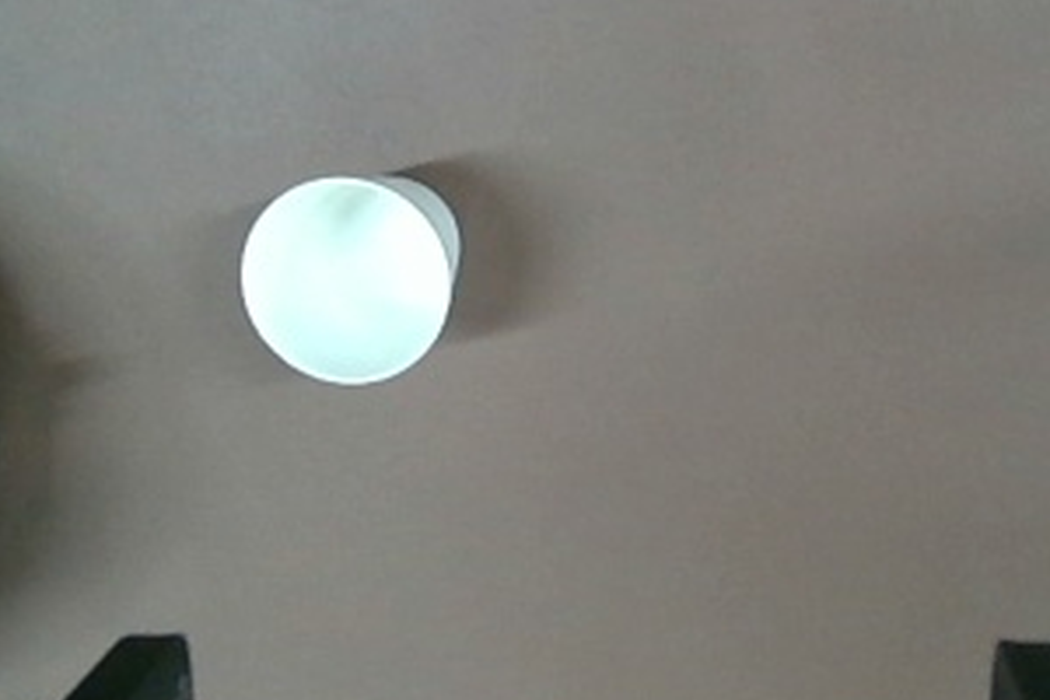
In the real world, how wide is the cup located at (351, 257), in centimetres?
8 cm, roughly.
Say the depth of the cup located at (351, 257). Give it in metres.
Roughly 0.52 m from the viewpoint.
